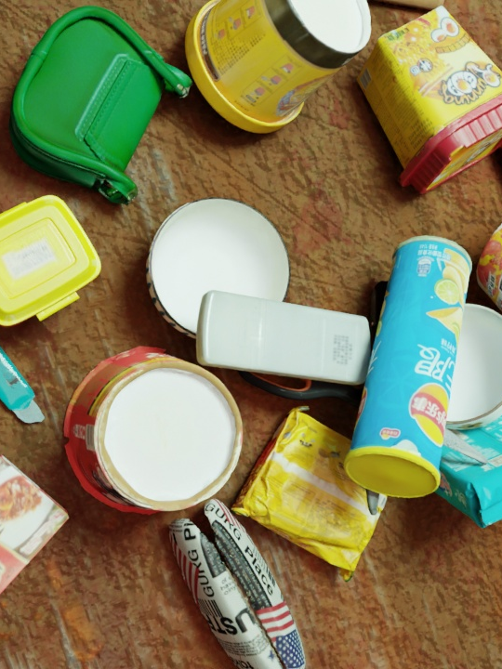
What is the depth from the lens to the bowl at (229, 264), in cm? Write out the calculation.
Edges: (146, 267), (289, 267)
True span across the line of sight ≈ 11.8 cm
Apparent span = 289 - 146 = 143 px
Focal length ≈ 850 px
Depth = focal length · true span / apparent span = 850 · 11.8 / 143 = 70.1 cm
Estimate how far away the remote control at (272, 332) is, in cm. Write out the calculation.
Edges: (198, 327), (370, 351)
True span across the line of sight ≈ 13.8 cm
Apparent span = √((370 - 198)² + (351 - 327)²) = 174 px
Depth = focal length · true span / apparent span = 850 · 13.8 / 174 = 67.4 cm
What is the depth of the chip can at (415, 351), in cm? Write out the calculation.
Edges: (427, 236), (389, 496)
True span across the line of sight ≈ 21.1 cm
Apparent span = √((427 - 389)² + (496 - 236)²) = 263 px
Depth = focal length · true span / apparent span = 850 · 21.1 / 263 = 68.2 cm
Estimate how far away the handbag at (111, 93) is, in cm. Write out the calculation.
Edges: (122, 18), (43, 173)
True span across the line of sight ≈ 14.0 cm
Apparent span = √((122 - 43)² + (173 - 18)²) = 174 px
Depth = focal length · true span / apparent span = 850 · 14.0 / 174 = 68.4 cm
